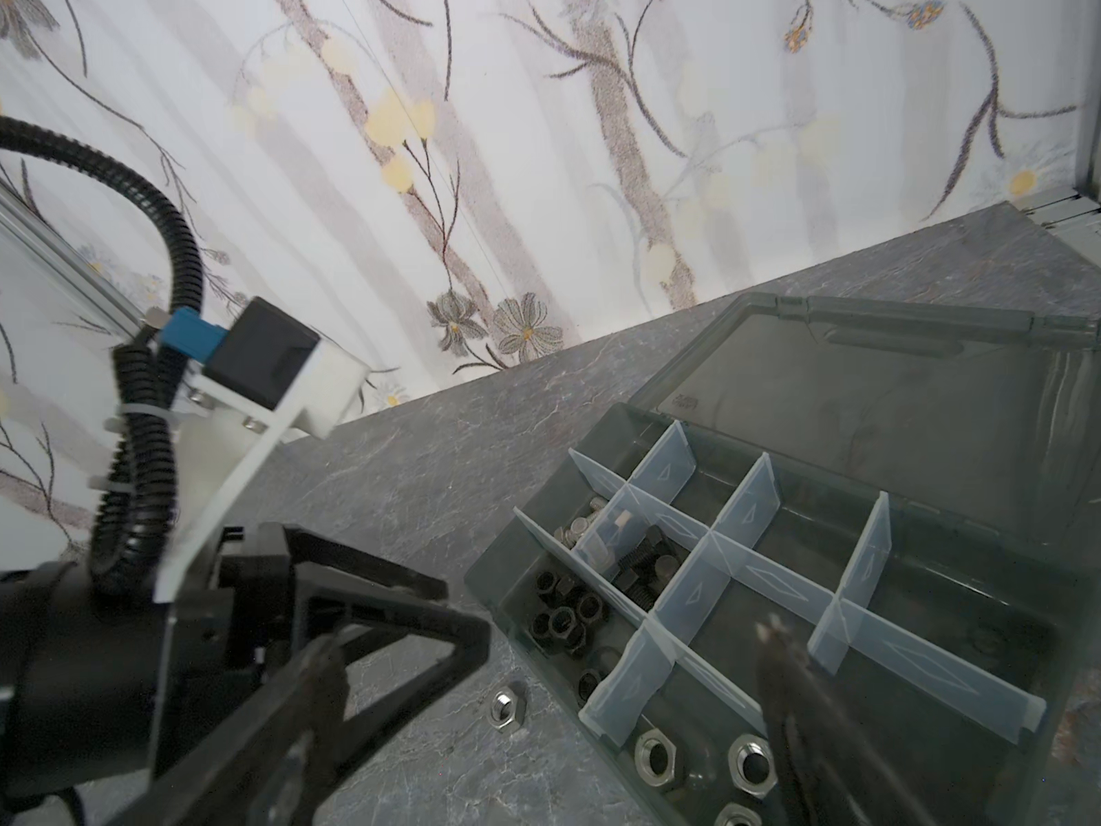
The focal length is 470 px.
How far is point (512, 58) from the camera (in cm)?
47.6
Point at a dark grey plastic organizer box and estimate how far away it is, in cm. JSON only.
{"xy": [886, 466], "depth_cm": 31.6}
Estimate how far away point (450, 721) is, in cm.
34.0
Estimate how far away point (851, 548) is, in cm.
28.7
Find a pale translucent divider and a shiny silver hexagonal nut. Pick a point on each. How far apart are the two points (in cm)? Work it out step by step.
Pale translucent divider: pixel (666, 469), depth ≈ 36.0 cm
Shiny silver hexagonal nut: pixel (657, 758), depth ≈ 25.8 cm
Difference in the image plane ≈ 13.9 cm
Depth difference = 36.0 − 25.8 = 10.2 cm
Distance = √(difference in the image plane² + depth difference²) = √(13.9² + 10.2²) = 17.2 cm
